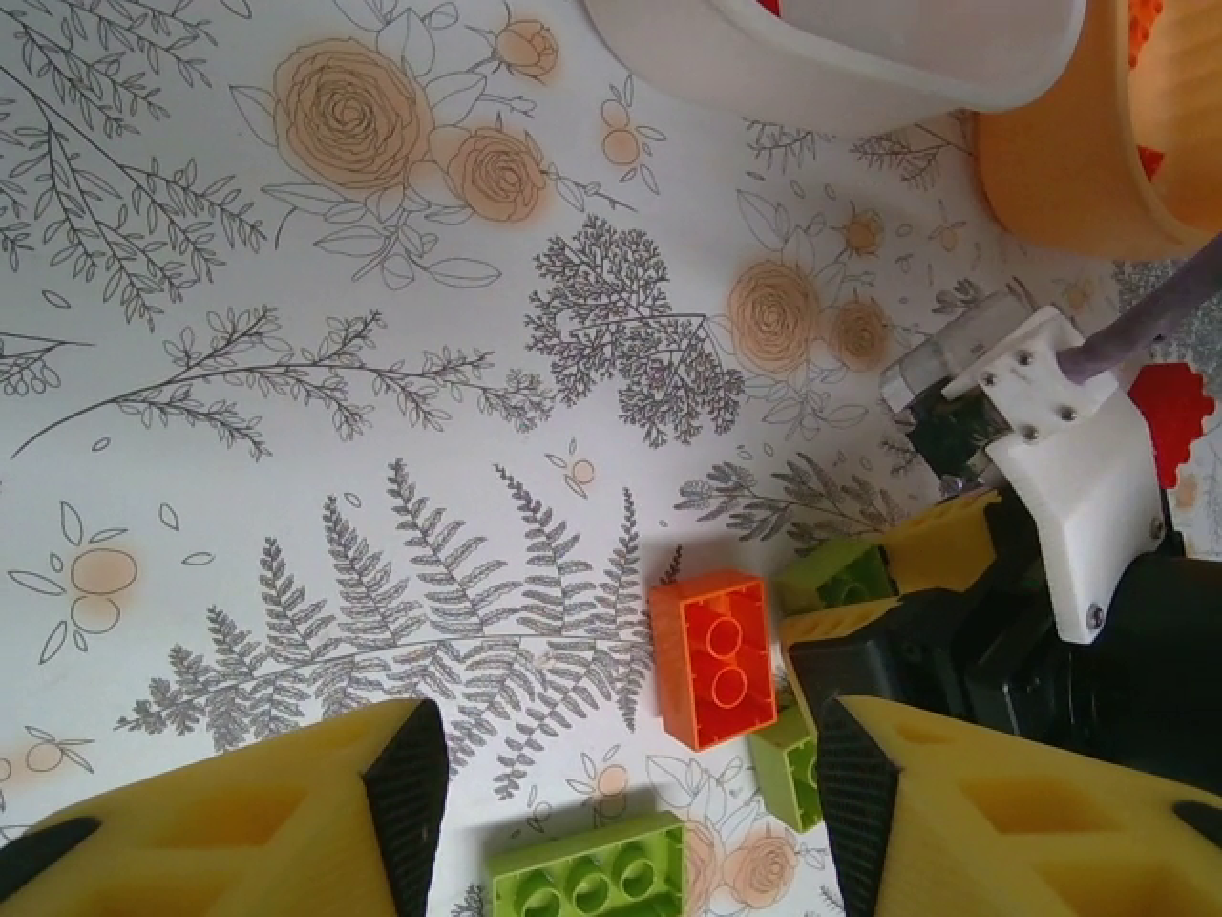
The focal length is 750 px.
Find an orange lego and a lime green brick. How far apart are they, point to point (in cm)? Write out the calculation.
Orange lego: at (711, 619), depth ~ 22.8 cm
Lime green brick: at (621, 870), depth ~ 22.7 cm
Difference across the image ~ 8.2 cm
Depth difference = 22.8 - 22.7 = 0.1 cm
Straight-line distance = sqrt(difference across the image**2 + depth difference**2) = sqrt(8.2**2 + 0.1**2) = 8.2 cm
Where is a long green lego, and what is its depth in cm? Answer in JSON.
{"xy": [842, 572], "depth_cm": 25.9}
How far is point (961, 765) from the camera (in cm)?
7.0
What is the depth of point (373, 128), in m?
0.198
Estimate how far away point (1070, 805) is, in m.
0.066
